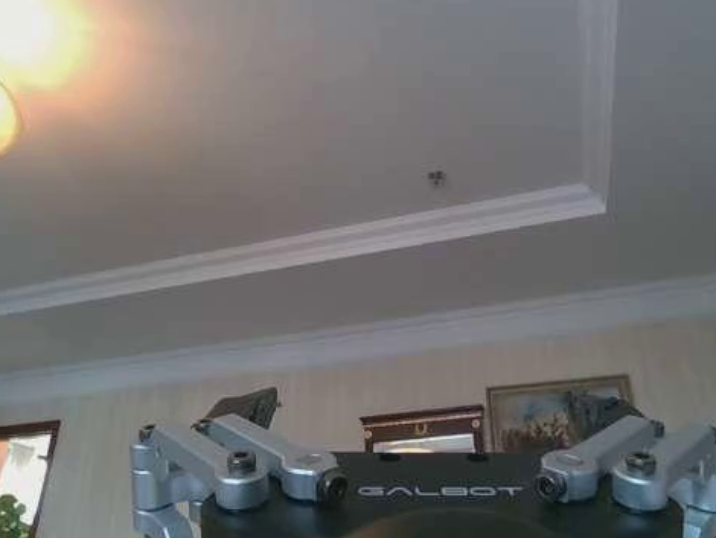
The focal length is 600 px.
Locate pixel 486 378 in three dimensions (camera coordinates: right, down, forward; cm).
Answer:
(79.1, 67.0, 361.0)

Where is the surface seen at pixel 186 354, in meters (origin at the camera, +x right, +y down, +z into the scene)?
(-1.233, 0.618, 4.394)

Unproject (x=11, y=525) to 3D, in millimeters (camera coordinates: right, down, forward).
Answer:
(-2559, 1897, 4538)

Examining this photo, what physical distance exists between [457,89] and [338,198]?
2.851 ft

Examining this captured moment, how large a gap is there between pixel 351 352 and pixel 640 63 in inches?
101.85

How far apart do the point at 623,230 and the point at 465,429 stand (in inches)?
56.53

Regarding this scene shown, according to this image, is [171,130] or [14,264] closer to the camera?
[171,130]

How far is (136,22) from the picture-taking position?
195.7 cm

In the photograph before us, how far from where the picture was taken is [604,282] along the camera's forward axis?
11.259ft

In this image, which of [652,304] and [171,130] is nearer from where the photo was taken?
[171,130]

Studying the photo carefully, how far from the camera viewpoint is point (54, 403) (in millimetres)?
4640

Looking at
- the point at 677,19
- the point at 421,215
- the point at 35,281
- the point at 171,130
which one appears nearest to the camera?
the point at 677,19

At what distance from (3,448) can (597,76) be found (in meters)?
5.073

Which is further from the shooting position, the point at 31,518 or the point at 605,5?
the point at 31,518

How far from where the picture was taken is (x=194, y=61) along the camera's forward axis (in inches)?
83.05

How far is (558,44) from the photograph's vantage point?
2015mm

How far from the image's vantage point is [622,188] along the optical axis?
2594mm

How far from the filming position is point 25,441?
15.698ft

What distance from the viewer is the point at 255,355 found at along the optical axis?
4.220 metres

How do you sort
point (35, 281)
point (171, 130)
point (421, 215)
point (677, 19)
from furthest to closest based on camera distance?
point (35, 281)
point (421, 215)
point (171, 130)
point (677, 19)

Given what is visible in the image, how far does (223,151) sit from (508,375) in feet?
6.977

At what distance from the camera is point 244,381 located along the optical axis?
414.4 cm

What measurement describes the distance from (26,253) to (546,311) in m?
3.026
